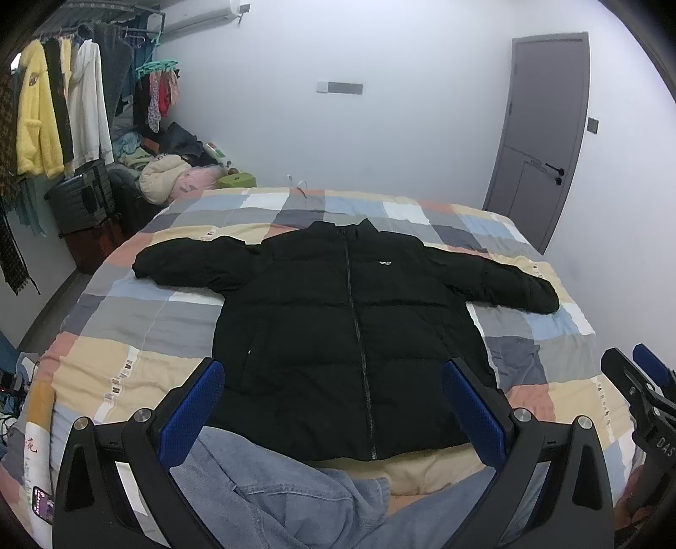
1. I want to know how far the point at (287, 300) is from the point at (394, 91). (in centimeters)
~186.1cm
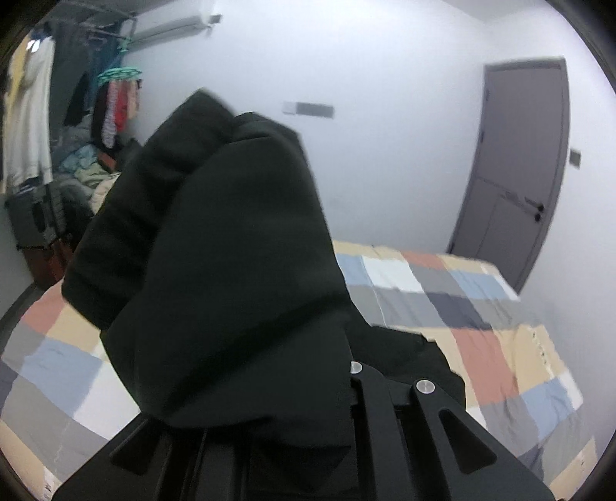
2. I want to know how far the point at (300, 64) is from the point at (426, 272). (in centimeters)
~149.7cm
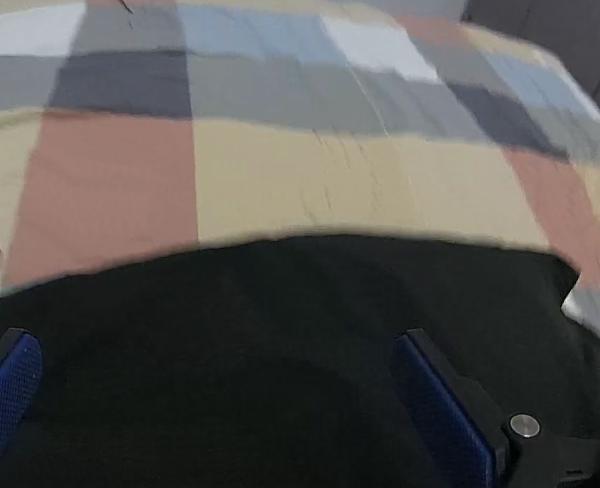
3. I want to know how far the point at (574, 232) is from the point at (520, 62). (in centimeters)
~44.8cm
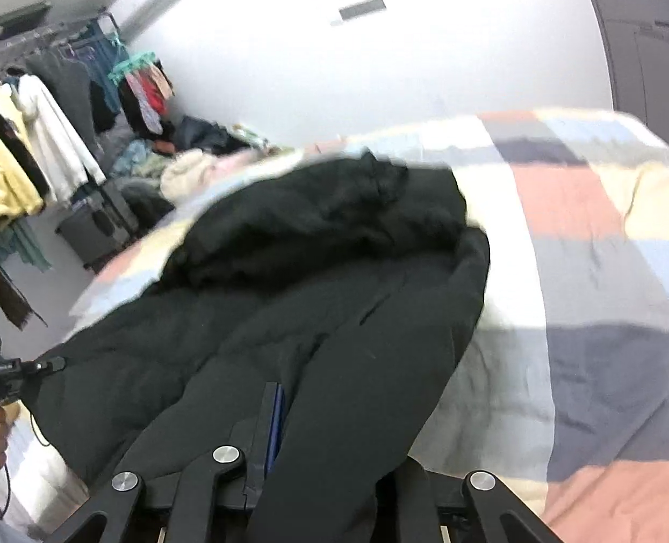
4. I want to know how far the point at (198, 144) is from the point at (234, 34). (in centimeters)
~70.9cm
